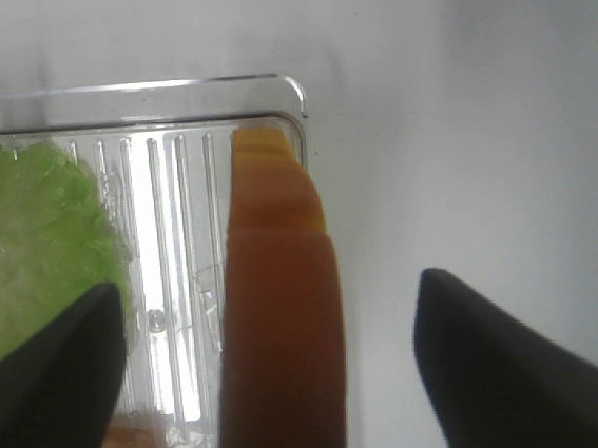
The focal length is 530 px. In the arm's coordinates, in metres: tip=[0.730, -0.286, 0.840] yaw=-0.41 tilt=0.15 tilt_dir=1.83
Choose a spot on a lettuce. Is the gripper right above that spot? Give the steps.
Lettuce: pixel (7, 259)
Where the gripper would land: (277, 195)
Error right in the picture: about -0.097 m
Error up in the picture: about -0.019 m
Picture right, in the arm's axes = (cos(yaw), sin(yaw)) = (cos(-0.41), sin(-0.41)) = (0.917, -0.399)
Picture up, in the arm's axes = (-sin(yaw), cos(yaw)) = (0.399, 0.917)
Move = error right * picture right + error up * picture up = -0.097 * (0.917, -0.399) + (-0.019) * (0.399, 0.917) = (-0.097, 0.021) m
Goal = tip + move = (0.730, -0.286) + (-0.097, 0.021) = (0.633, -0.265) m
Length of the move = sqrt((-0.097)^2 + 0.021^2) = 0.099 m
Lined up (within 0.02 m)? 0.099 >= 0.02, so no
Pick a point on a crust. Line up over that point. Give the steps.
Crust: pixel (276, 312)
Where the gripper would land: (277, 195)
Error right in the picture: about 0.005 m
Error up in the picture: about 0.019 m (measured parallel to the ground, though from here the point appears below the landing spot)
Picture right, in the arm's axes = (cos(yaw), sin(yaw)) = (cos(-0.41), sin(-0.41)) = (0.917, -0.399)
Picture up, in the arm's axes = (-sin(yaw), cos(yaw)) = (0.399, 0.917)
Move = error right * picture right + error up * picture up = 0.005 * (0.917, -0.399) + 0.019 * (0.399, 0.917) = (0.012, 0.015) m
Goal = tip + move = (0.730, -0.286) + (0.012, 0.015) = (0.742, -0.271) m
Length of the move = sqrt(0.012^2 + 0.015^2) = 0.019 m
Lined up already (within 0.02 m)? 0.019 < 0.02, so yes
